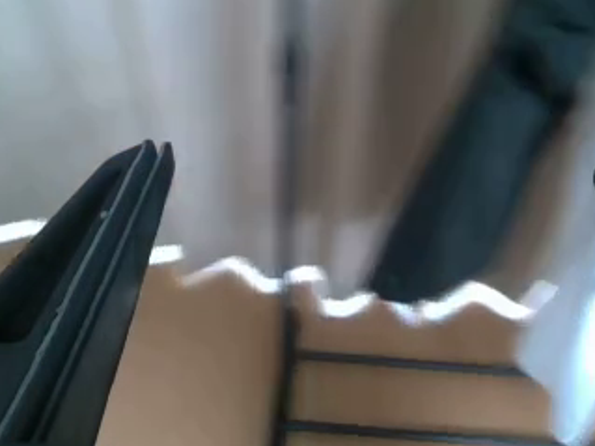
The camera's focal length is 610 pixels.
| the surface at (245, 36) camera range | 102.0 centimetres |
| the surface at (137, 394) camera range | 134.5 centimetres |
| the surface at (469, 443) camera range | 124.1 centimetres |
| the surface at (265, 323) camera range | 148.3 centimetres |
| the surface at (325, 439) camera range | 125.5 centimetres |
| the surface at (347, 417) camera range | 128.9 centimetres |
